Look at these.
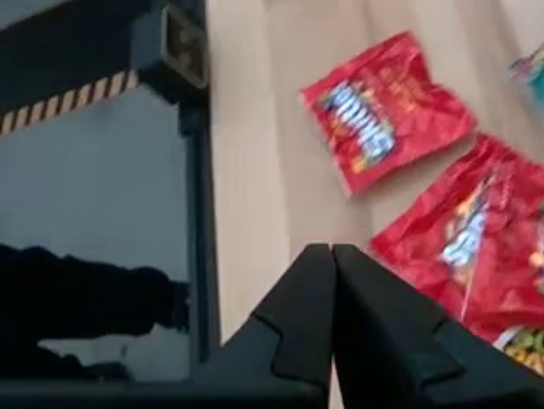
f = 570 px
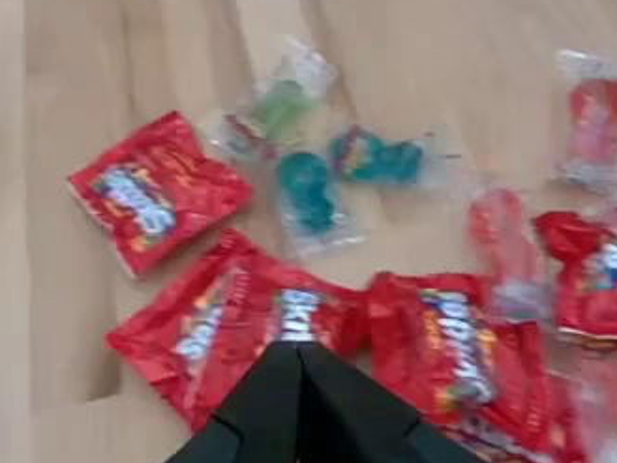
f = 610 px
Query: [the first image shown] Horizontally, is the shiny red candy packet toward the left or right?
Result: right
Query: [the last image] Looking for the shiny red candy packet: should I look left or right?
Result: left
